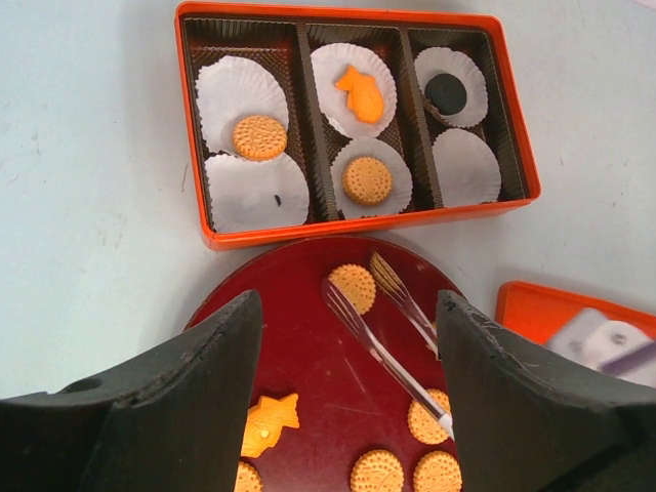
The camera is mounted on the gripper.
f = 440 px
1. Figure out whether the point at (546,122) or the orange box at (357,228) is nearer the camera.
the orange box at (357,228)
2. Which is farther out, the point at (491,239) or the dark red plate at (316,359)?
the point at (491,239)
3. depth of the point at (608,139)
Roughly is fine. Say it as you would aloud.
twenty-one inches
4. Compute the depth of the point at (83,272) in camera coordinates. Roughly is fine. Say it as you would aloud.
fourteen inches
5. how far away is the point at (251,49) from the camera in this shot
Roughly is fine. Say it as you would aloud.
seventeen inches
